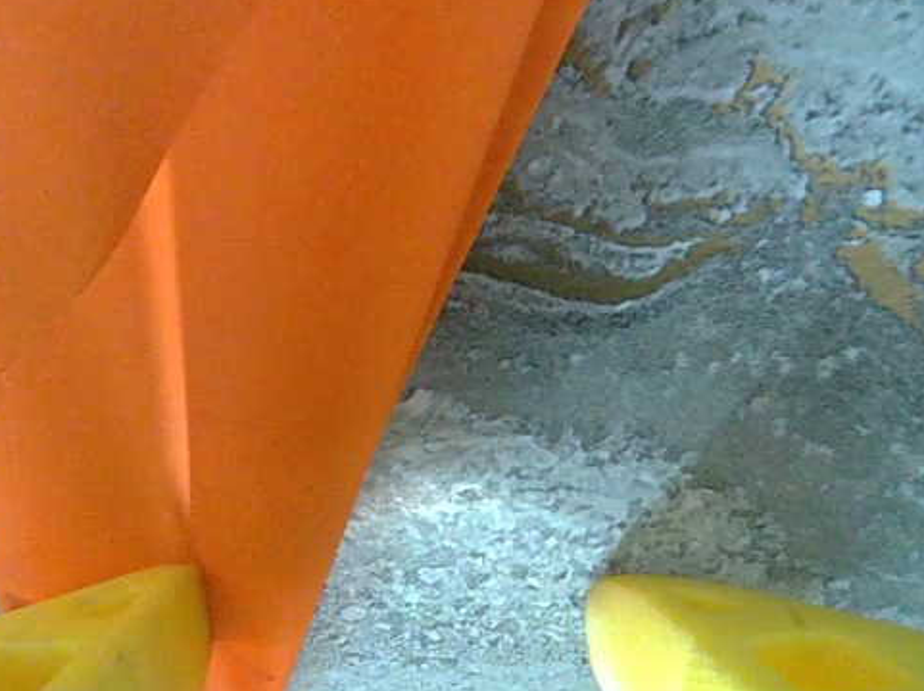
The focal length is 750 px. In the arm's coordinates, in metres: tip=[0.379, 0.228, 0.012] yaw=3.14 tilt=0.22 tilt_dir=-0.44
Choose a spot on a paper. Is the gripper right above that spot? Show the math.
Paper: pixel (189, 110)
Where the gripper would land: (417, 593)
Gap right in the image ≈ -0.021 m
Gap up in the image ≈ 0.059 m
Image right, in the arm's axes = (cos(yaw), sin(yaw)) = (cos(3.14), sin(3.14)) = (-1.000, 0.002)
Image up, in the arm's axes = (-sin(yaw), cos(yaw)) = (-0.002, -1.000)
Move = gap right × image right + gap up × image up = -0.021 × (-1.000, 0.002) + 0.059 × (-0.002, -1.000) = (0.021, -0.059) m
Goal = tip + move = (0.379, 0.228) + (0.021, -0.059) = (0.400, 0.169) m
Distance to move = √(0.021² + (-0.059)²) = 0.063 m
Lined up (within 0.02 m)? 0.063 ≥ 0.02, so no
